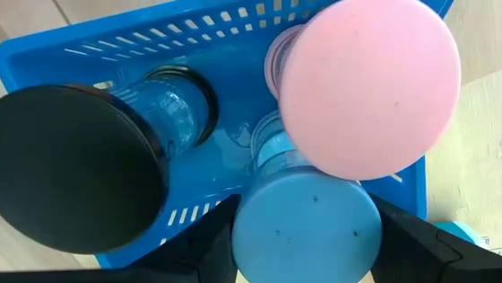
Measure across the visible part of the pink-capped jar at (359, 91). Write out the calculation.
Real span ~ 4.2 cm
Opposite edges: (287, 131), (454, 39)
Apparent span = sqrt((454 - 287)**2 + (131 - 39)**2) = 191 px
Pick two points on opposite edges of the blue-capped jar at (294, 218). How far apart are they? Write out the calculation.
Real span ~ 3.6 cm
Opposite edges: (244, 277), (331, 176)
Apparent span = sqrt((331 - 244)**2 + (277 - 176)**2) = 133 px
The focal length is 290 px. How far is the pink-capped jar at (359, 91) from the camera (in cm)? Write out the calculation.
Depth = focal length * real span / apparent span = 290 * 4.2 / 191 = 6.4 cm
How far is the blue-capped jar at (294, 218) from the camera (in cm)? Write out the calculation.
Depth = focal length * real span / apparent span = 290 * 3.6 / 133 = 7.8 cm
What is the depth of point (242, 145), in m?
0.172
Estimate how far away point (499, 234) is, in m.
0.206
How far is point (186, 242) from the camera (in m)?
0.070
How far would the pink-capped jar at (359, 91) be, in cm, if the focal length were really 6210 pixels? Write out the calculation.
Depth = focal length * real span / apparent span = 6210 * 4.2 / 191 = 136.6 cm
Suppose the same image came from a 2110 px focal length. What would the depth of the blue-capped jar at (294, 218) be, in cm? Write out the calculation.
Depth = focal length * real span / apparent span = 2110 * 3.6 / 133 = 57.1 cm
